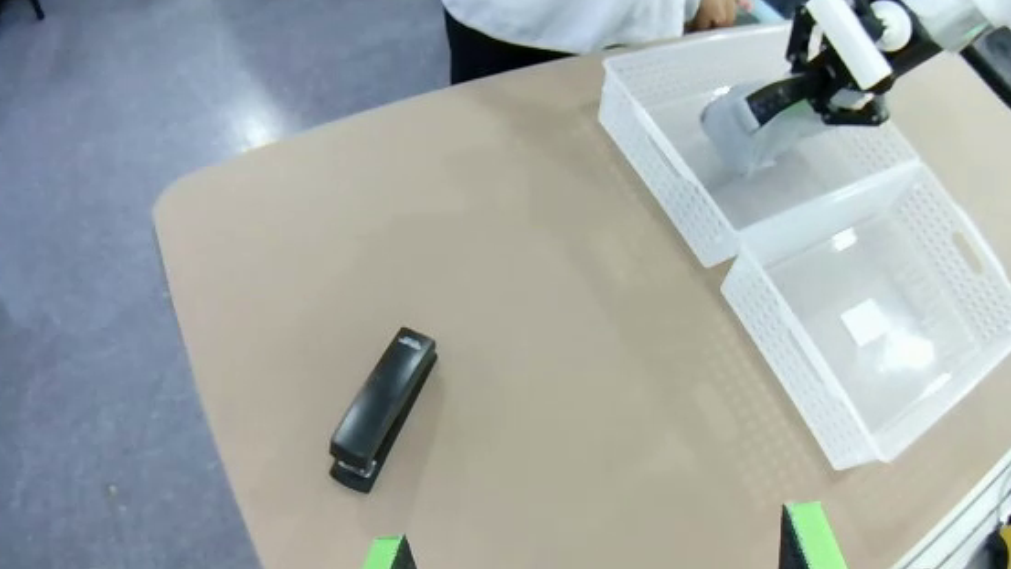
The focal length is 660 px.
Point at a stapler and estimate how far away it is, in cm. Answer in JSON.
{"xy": [386, 410], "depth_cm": 43.5}
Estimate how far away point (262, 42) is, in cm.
183.3
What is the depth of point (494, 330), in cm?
53.0
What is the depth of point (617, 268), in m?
0.571
